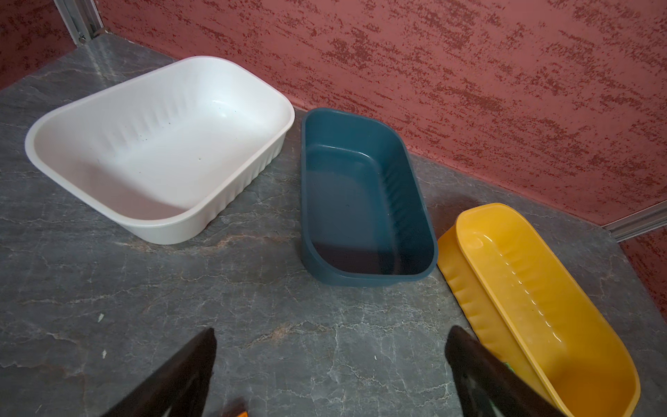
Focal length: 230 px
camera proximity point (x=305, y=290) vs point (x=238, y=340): Point (x=238, y=340).
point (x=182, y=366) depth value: 0.074m.
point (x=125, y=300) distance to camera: 0.216m.
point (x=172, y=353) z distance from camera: 0.207m.
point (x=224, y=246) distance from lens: 0.267m.
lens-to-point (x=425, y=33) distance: 0.347m.
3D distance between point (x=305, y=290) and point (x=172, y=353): 0.131m.
